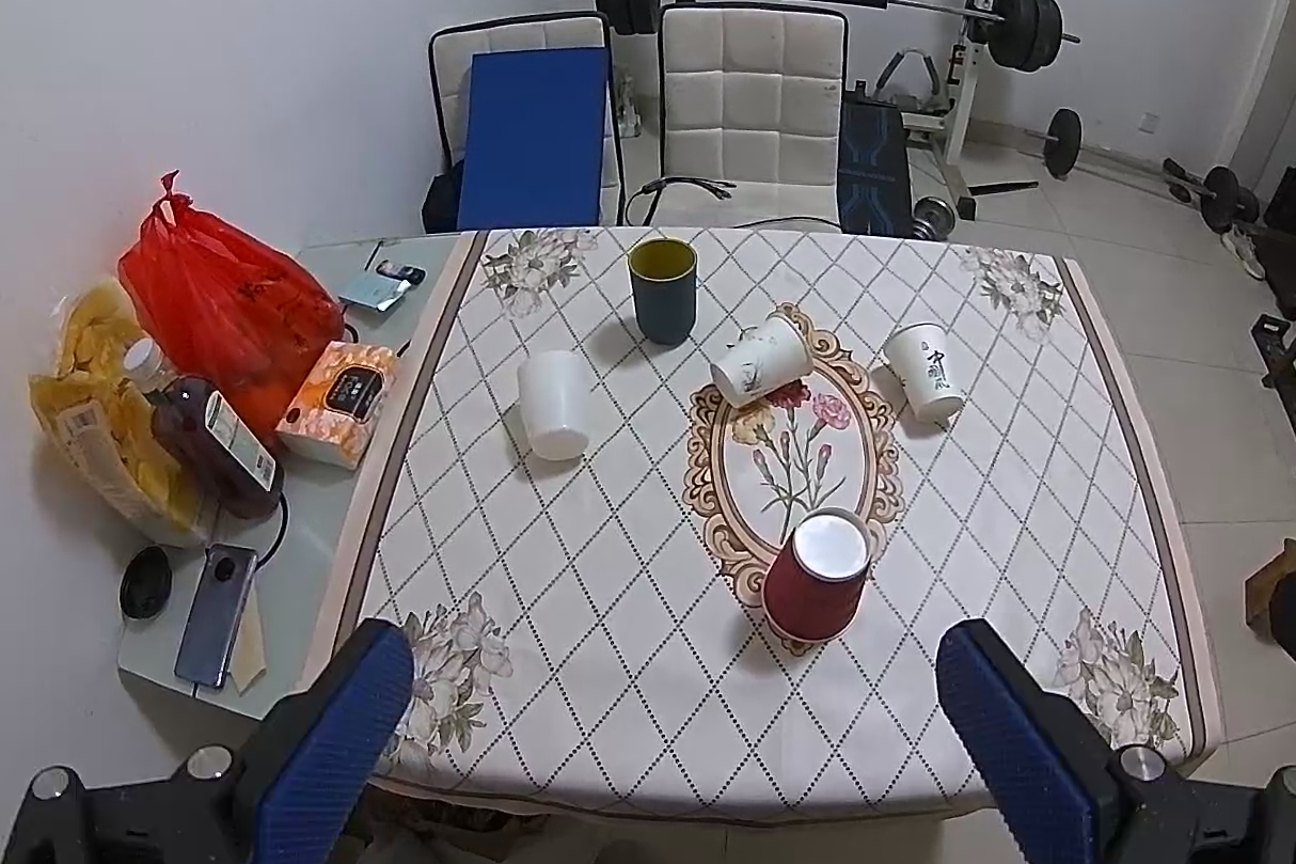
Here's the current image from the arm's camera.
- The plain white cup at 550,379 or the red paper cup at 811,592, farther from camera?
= plain white cup
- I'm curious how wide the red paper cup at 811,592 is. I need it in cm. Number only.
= 7.2
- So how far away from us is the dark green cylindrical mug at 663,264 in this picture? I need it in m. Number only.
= 0.702
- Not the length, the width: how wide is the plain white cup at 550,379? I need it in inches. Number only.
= 2.7
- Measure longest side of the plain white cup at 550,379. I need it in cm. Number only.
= 11.0
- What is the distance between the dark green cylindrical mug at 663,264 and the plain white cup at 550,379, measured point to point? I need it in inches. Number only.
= 7.2
